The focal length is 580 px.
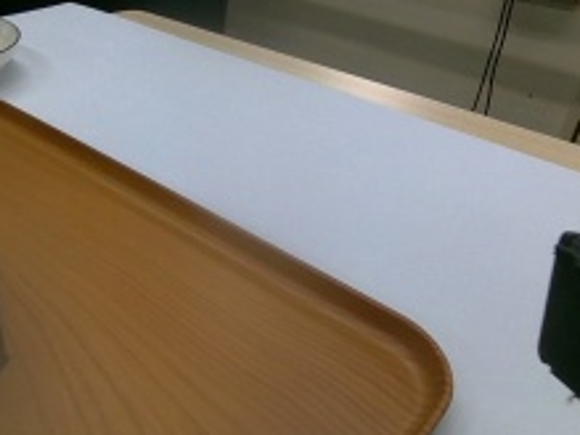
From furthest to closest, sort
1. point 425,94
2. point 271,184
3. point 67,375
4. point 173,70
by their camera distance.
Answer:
point 425,94, point 173,70, point 271,184, point 67,375

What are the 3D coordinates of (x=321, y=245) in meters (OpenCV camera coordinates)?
(0.016, 0.015, 0.307)

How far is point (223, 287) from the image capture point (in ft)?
0.867

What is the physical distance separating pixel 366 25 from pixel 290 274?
4.571 feet

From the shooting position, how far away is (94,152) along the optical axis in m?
0.340

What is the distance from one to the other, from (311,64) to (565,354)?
1.810 feet

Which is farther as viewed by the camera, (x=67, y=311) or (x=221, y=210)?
(x=221, y=210)

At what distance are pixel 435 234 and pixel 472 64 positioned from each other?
1.228m

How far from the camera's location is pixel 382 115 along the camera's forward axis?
1.507 feet

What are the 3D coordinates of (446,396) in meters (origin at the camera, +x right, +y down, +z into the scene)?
(0.056, 0.065, 0.217)

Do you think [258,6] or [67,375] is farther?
[258,6]

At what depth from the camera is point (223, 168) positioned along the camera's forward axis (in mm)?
365

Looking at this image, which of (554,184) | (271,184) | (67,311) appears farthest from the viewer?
(554,184)

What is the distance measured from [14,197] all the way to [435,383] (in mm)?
234

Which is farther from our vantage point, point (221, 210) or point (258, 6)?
point (258, 6)

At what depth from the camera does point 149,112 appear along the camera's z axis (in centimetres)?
42.6

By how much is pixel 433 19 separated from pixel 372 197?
122.6cm

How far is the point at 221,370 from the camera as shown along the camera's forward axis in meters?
0.223

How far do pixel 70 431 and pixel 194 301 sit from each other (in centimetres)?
8.0

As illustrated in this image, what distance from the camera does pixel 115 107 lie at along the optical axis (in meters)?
0.426

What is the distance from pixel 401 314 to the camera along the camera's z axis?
26.9 centimetres

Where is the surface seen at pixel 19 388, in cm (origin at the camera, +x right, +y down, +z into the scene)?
(-10.0, 6.3, 20.2)

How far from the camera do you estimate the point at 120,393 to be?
8.14 inches
